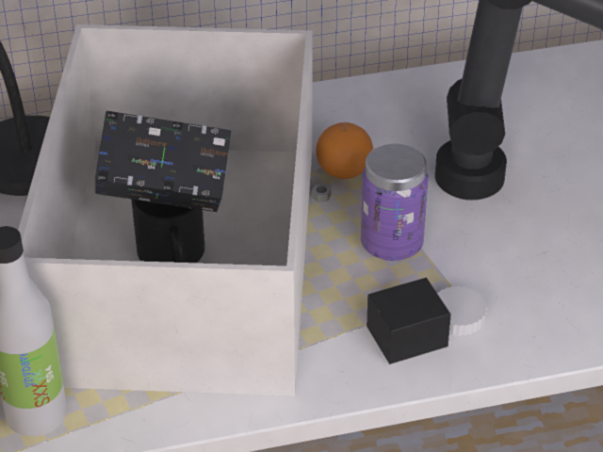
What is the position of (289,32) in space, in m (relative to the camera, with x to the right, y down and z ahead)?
(-0.013, -0.212, 1.626)

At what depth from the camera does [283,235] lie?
5.347 ft

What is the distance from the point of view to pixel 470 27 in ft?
6.67

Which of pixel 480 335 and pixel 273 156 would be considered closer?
pixel 480 335

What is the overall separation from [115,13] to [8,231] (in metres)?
0.65

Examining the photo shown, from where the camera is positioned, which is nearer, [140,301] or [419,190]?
[140,301]

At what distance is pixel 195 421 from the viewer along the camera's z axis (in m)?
1.44

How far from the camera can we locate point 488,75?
5.173 ft

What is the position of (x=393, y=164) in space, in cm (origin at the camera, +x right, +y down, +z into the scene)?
(9.5, -6.4, 154.4)

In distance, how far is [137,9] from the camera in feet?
6.20

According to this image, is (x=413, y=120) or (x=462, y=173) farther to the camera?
(x=413, y=120)

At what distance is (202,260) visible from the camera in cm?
160.1

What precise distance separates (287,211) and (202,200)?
0.562ft

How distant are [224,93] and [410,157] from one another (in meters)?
0.25

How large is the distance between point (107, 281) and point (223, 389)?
176mm

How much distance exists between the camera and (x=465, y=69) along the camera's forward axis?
5.227 ft

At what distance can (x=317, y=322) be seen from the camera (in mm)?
1536

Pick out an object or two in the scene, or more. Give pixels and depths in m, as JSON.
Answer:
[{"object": "box", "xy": [162, 161], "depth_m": 1.496}, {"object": "jar", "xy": [394, 201], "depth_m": 1.540}]
